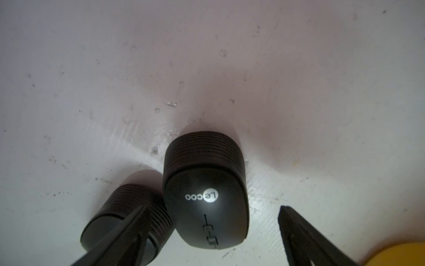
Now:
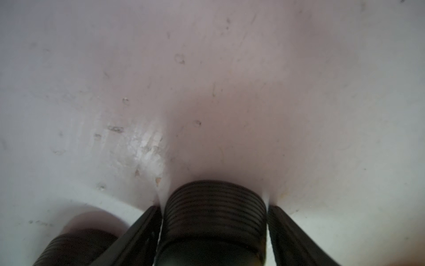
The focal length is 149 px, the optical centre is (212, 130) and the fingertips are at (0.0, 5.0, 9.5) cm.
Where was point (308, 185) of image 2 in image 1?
[316, 156]
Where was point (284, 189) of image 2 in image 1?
[296, 158]
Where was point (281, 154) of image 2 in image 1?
[294, 127]
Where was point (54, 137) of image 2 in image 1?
[125, 110]
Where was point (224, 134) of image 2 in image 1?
[250, 110]
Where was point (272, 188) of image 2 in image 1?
[286, 157]
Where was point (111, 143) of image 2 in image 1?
[167, 116]
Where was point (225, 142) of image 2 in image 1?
[251, 116]
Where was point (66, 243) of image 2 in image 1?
[128, 191]
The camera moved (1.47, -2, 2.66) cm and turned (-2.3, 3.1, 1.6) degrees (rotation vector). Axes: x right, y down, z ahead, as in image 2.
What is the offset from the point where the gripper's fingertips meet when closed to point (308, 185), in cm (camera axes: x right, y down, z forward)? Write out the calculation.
Match in image 1: (316, 156)
Lens distortion: small
Corrected for the turn = (316, 156) rotated by (2.3, -3.1, -1.6) degrees = (304, 146)
Shift in y = 146 - 185 = -39 px
Pixels from centre = 146 - 130 = 16 px
Depth = (focal length * move down - pixels from centre * move ahead) / shift = (149 * (-2) - 16 * 2.66) / (-39) = (-298 - 42.56) / (-39) = -340.56 / (-39) = 8.7 cm
Right of the camera ~ 5.6 cm
Down from the camera ~ 3.0 cm
Offset = (right, down, depth) - fingertips = (5.6, 3.0, 8.7) - (0.0, 5.0, 9.5) = (5.6, -2.0, -0.8) cm
Between the fingers? no
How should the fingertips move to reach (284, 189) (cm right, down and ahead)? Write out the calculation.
Match in image 1: (296, 158)
Lens distortion: small
Corrected for the turn = (296, 158) rotated by (2.3, -3.1, -1.6) degrees = (286, 149)
Shift in y = 149 - 189 = -40 px
Pixels from centre = 149 - 130 = 19 px
Depth = (focal length * move down - pixels from centre * move ahead) / shift = (149 * (-2) - 19 * 2.66) / (-40) = (-298 - 50.54) / (-40) = -348.54 / (-40) = 8.7 cm
Right of the camera ~ 4.2 cm
Down from the camera ~ 3.2 cm
Offset = (right, down, depth) - fingertips = (4.2, 3.2, 8.7) - (0.0, 5.0, 9.5) = (4.2, -1.8, -0.8) cm
Between the fingers? no
